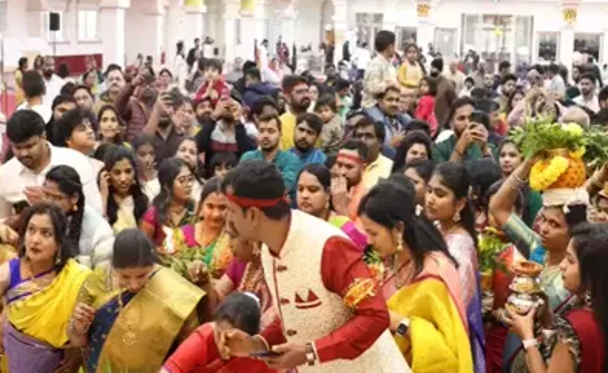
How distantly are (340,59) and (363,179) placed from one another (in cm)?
1748

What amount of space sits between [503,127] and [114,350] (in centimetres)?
530

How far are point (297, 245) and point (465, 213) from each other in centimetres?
123

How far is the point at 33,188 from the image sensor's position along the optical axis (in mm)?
3922

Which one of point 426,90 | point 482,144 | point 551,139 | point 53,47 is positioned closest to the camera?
point 551,139

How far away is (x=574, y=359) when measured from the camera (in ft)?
8.86

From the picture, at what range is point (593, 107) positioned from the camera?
9.69m

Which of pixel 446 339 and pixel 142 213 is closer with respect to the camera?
pixel 446 339

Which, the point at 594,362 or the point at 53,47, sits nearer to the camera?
the point at 594,362

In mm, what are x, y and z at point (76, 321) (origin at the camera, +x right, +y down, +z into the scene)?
(-757, 449, 3051)

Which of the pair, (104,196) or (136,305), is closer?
(136,305)

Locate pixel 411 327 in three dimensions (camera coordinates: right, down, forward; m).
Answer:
(0.33, 0.44, 2.88)

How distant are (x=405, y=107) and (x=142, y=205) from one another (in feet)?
13.7

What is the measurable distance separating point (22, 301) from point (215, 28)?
83.6 ft

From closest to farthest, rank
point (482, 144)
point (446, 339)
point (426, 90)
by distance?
point (446, 339) → point (482, 144) → point (426, 90)

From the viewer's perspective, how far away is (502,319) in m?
3.21

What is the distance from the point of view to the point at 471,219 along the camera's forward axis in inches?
139

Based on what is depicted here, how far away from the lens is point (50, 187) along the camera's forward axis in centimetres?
372

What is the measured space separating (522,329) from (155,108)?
13.7 feet

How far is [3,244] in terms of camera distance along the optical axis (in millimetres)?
3661

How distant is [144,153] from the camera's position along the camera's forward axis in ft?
17.6

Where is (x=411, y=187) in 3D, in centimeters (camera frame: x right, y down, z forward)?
(38, 0, 325)

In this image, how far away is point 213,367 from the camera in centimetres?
291
